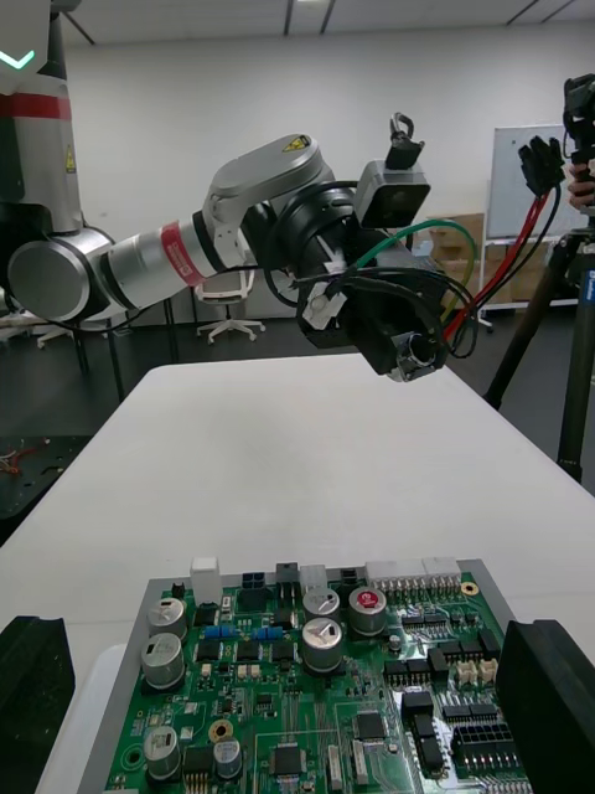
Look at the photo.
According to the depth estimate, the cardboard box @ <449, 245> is 525 cm from the camera.
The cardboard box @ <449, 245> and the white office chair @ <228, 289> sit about 243 cm from each other.
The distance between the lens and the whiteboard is 451 cm.
